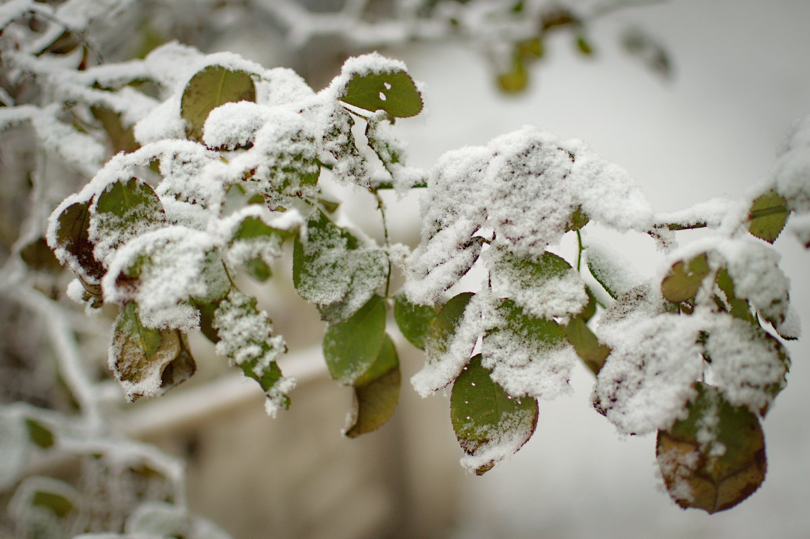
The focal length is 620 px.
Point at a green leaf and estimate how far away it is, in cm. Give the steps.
Location: (712, 453)
Edges: (704, 510), (718, 392)
Apparent size = √((718 - 704)² + (510 - 392)²) = 119 px
Physical size ≈ 3.5 cm
Distance from the camera = focal length · physical size / apparent size = 620 · 3.5 / 119 = 18.2 cm
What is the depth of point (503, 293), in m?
0.201
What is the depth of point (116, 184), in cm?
21.5
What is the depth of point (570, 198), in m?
0.196
